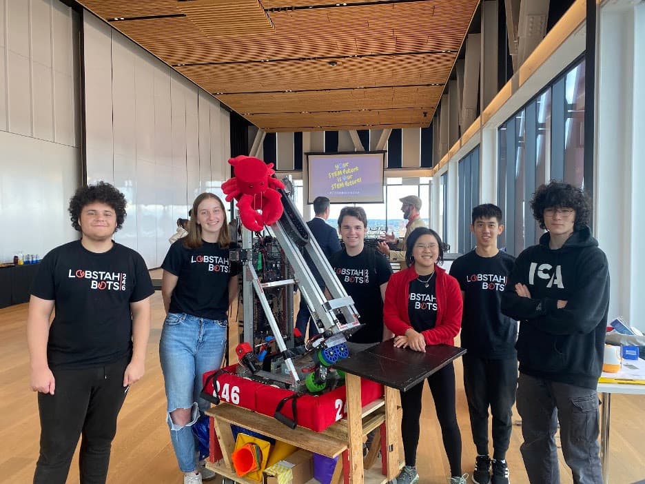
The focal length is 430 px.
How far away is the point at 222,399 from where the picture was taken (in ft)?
5.80

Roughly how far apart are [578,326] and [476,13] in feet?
18.2

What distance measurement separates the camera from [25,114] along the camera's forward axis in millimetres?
6480

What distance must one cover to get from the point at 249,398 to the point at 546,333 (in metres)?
1.18

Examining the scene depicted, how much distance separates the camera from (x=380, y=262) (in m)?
2.26

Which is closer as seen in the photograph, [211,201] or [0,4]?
[211,201]

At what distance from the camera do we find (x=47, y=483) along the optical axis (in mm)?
1557

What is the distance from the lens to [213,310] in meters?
2.01

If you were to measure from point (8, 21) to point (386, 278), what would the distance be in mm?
7010

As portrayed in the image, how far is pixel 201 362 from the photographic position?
2.01 m

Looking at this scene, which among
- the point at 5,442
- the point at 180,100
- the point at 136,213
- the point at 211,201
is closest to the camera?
the point at 211,201

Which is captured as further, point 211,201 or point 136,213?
point 136,213

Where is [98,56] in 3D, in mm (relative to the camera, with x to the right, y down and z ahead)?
(-3902, -3219, 7520)

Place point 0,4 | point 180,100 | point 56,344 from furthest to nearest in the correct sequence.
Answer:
1. point 180,100
2. point 0,4
3. point 56,344

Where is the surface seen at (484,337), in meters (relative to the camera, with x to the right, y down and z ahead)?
(0.79, 0.47, 2.11)

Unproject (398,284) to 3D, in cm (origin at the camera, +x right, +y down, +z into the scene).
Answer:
(37, 21, 209)

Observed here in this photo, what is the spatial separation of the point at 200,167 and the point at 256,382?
10.6 m

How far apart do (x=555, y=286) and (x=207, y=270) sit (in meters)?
1.47

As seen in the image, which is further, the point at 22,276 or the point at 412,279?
the point at 22,276

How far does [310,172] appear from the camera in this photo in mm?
13336

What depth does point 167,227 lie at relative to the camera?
1002 cm

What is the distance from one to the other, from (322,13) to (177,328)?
4.74 m

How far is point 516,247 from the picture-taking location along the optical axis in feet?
18.9
